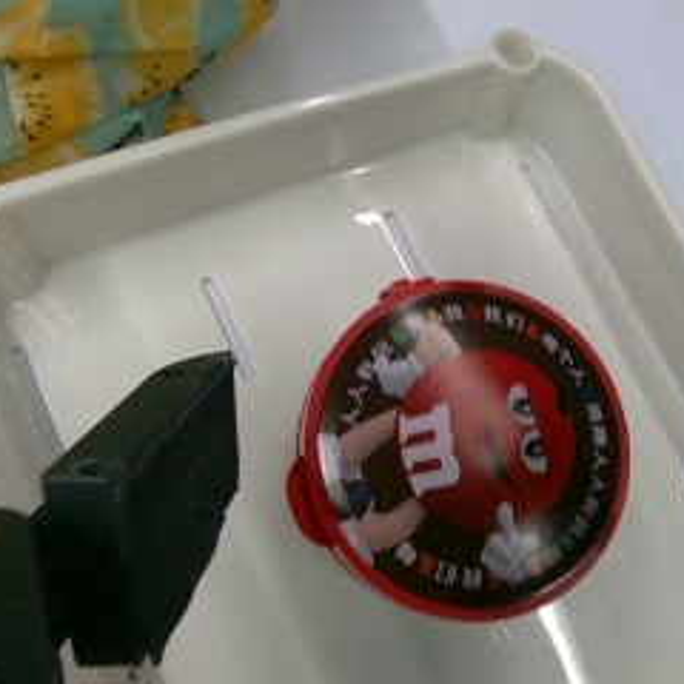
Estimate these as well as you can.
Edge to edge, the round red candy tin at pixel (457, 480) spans 6.4 centimeters.
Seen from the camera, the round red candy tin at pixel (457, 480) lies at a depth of 11.2 centimeters.
